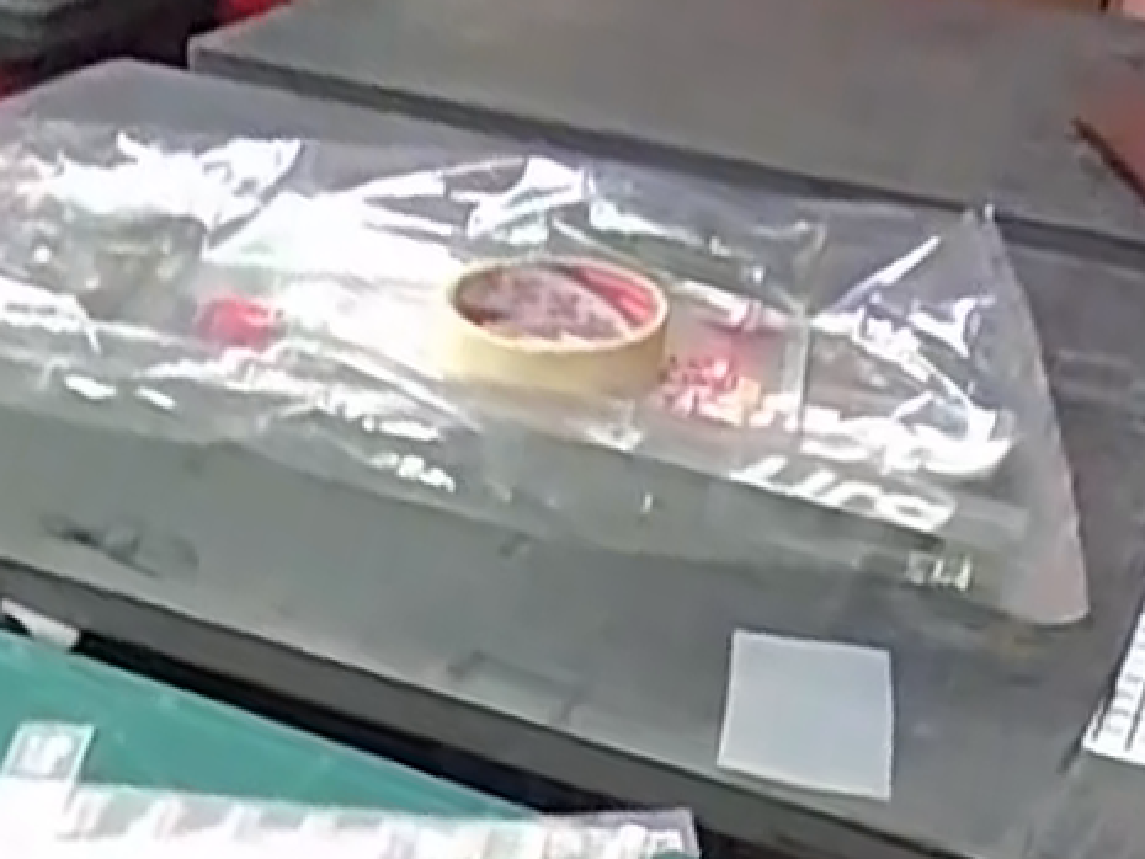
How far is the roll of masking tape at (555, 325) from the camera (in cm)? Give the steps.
Edges: (440, 317), (668, 335)
True span ≈ 8.8 cm
Span in pixels = sqrt((668 - 440)^2 + (335 - 317)^2) = 229 px
Focal length ≈ 1900 px
Depth = focal length * true span / span in pixels = 1900 * 8.8 / 229 = 73.0 cm
